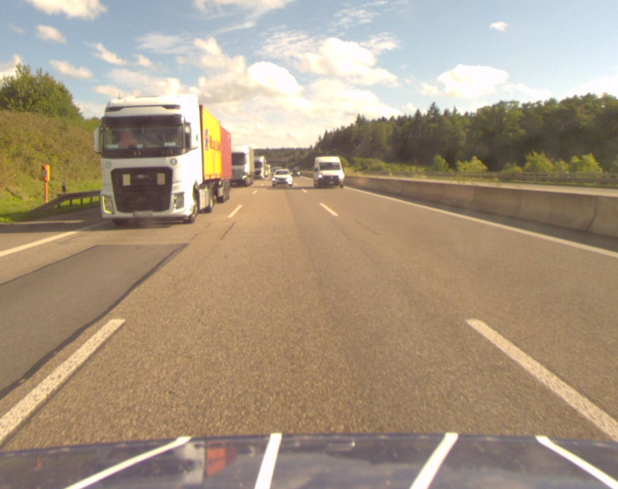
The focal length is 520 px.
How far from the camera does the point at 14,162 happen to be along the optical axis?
93.4 ft

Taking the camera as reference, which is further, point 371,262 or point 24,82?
point 24,82

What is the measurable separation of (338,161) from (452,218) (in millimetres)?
28226

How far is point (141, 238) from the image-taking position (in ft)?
42.7

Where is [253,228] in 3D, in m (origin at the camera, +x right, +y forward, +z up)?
(-1.60, 14.64, 0.46)

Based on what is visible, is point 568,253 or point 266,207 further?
point 266,207

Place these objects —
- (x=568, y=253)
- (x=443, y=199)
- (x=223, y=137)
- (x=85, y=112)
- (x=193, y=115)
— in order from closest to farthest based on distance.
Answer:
(x=568, y=253) → (x=193, y=115) → (x=443, y=199) → (x=223, y=137) → (x=85, y=112)

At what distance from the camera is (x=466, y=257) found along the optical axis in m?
9.61

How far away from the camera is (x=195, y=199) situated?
1581cm

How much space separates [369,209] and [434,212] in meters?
2.61

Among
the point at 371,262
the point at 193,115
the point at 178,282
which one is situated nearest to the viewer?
the point at 178,282

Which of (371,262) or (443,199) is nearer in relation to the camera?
(371,262)

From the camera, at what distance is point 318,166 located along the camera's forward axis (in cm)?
4306

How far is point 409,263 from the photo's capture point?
901 centimetres

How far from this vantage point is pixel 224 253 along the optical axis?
10377 mm

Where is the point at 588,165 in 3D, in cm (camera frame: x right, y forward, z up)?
(2852, 5475, 832)

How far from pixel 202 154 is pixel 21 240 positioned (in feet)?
19.9

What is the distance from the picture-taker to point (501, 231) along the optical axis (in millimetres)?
12848

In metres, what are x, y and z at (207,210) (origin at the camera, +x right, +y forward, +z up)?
(-3.64, 18.13, 1.22)

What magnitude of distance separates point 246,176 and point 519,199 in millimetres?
33942

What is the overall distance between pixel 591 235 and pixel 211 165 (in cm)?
1271

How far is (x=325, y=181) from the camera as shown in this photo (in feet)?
138

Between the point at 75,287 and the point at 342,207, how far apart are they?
1418cm
